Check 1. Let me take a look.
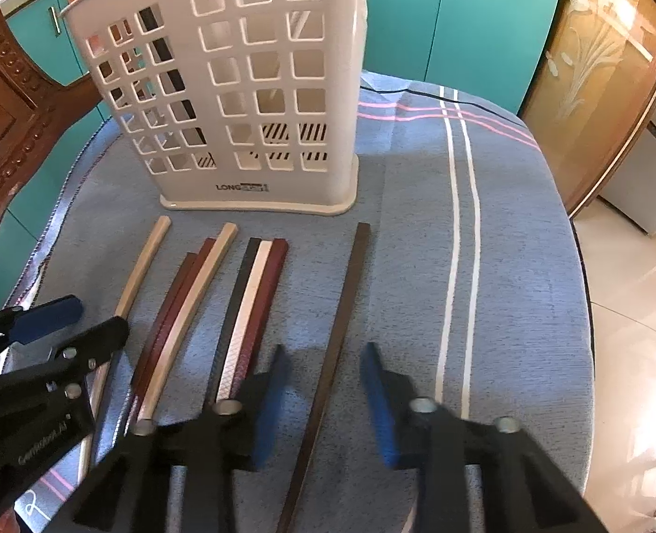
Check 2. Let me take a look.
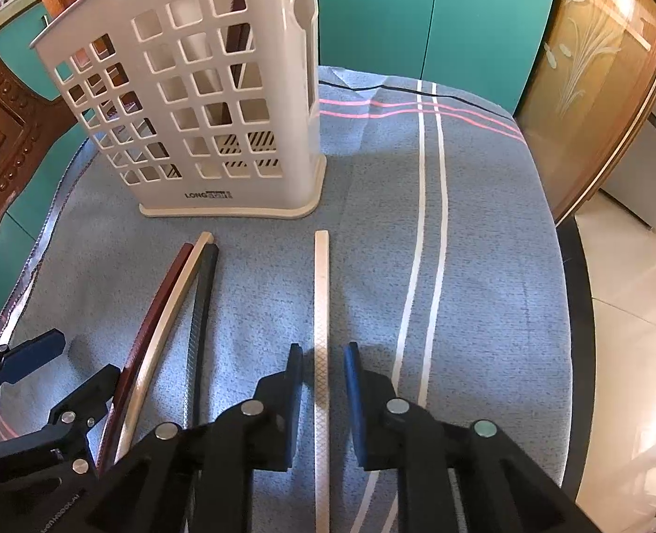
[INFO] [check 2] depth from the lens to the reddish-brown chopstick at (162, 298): 14 centimetres
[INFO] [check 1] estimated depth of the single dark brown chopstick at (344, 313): 13 centimetres
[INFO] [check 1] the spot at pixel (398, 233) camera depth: 15 centimetres
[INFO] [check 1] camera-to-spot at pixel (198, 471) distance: 5 centimetres
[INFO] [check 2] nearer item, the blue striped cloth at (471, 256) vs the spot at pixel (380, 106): the blue striped cloth at (471, 256)
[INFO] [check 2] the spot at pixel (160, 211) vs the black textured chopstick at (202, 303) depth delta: 3 centimetres
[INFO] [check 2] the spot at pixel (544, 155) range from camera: 69 centimetres
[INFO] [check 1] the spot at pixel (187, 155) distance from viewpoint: 14 centimetres
